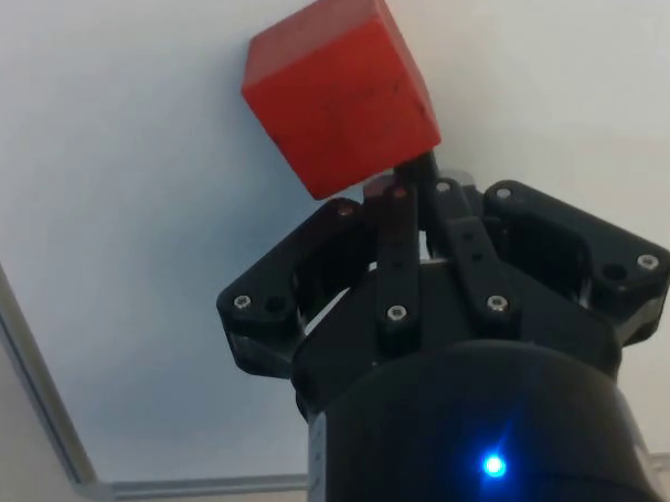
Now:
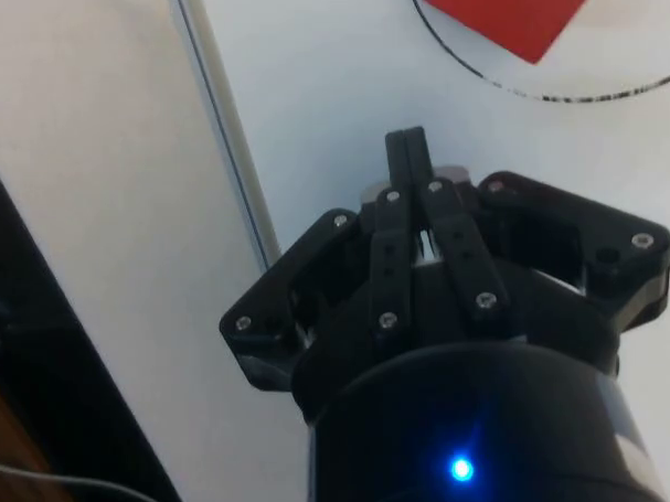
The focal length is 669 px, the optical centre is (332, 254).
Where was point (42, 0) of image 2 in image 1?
out of view
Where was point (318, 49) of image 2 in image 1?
out of view
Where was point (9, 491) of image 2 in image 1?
out of view
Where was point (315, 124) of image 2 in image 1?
out of view
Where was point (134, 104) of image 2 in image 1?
out of view
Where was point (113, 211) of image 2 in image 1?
out of view
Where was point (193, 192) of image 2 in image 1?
out of view
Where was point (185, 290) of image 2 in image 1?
out of view
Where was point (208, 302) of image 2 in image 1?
out of view
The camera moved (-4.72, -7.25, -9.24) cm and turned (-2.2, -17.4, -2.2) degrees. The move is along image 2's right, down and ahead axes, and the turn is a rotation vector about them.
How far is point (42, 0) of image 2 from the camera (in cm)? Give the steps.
Match in image 1: out of view, so can't triangulate
Depth ≈ 33.4 cm
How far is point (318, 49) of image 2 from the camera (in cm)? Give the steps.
Match in image 1: out of view, so can't triangulate
Depth ≈ 30.9 cm
